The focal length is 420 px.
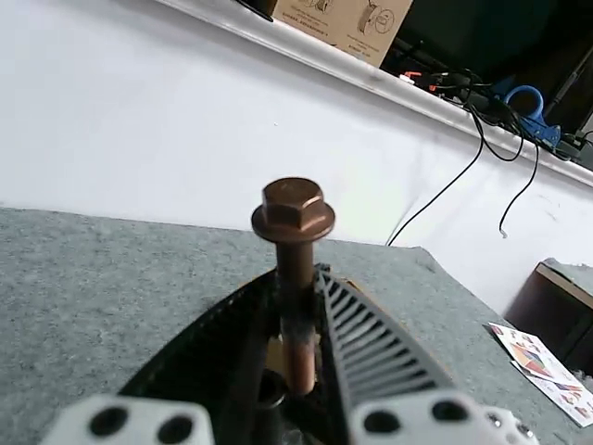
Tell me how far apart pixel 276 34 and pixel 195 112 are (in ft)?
0.39

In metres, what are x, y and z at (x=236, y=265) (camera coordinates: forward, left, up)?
(0.493, 0.069, -0.049)

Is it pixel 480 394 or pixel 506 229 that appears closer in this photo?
pixel 480 394

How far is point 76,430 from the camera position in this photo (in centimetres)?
7.0

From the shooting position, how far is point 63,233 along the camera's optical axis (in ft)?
1.37

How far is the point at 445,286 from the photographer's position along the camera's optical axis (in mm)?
686

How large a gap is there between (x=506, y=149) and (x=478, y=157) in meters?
0.06

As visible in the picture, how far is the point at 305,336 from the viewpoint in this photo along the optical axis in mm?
124

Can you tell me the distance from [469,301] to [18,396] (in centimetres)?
61.0

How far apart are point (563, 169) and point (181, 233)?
75.7 centimetres

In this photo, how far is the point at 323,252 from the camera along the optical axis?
621 mm

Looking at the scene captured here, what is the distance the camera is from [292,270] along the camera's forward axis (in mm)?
115

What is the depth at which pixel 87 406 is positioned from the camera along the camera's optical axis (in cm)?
7.6

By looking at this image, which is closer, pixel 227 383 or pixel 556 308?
pixel 227 383

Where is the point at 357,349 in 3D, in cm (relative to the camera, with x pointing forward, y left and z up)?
(9.6, -1.4, -2.9)

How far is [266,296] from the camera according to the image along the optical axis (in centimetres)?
11.9

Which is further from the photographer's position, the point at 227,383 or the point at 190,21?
the point at 190,21
